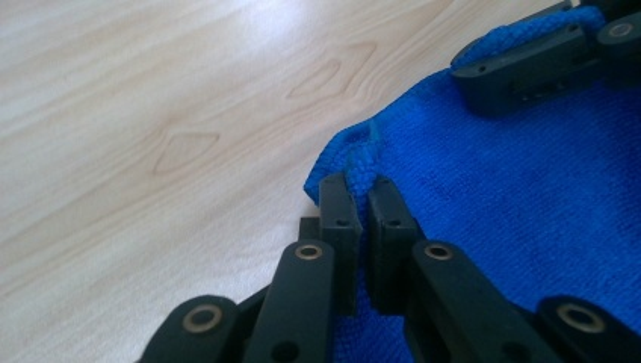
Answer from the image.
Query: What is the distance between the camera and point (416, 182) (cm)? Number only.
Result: 12
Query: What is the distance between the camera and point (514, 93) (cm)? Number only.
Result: 12
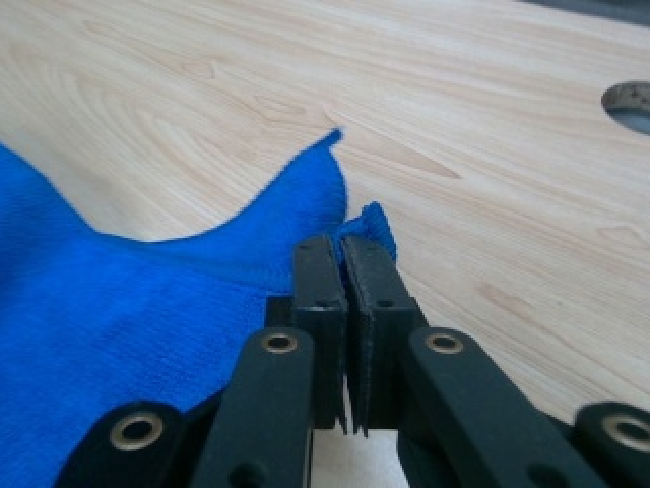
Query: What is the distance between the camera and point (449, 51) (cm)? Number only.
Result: 29
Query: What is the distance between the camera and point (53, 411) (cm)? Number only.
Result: 14
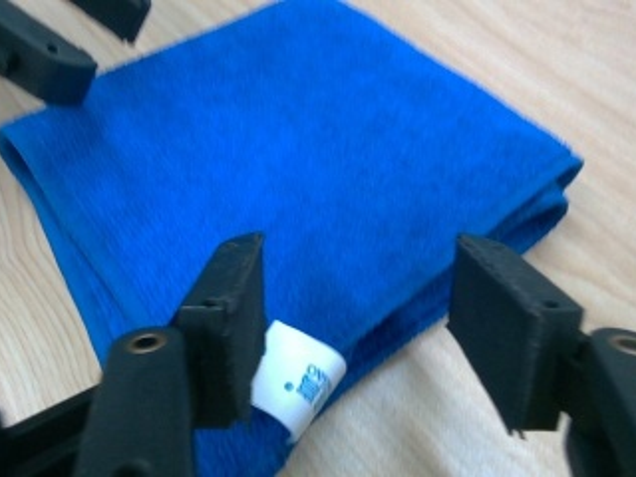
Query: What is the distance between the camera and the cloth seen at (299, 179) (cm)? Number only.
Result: 14
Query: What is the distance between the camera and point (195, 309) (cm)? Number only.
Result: 7
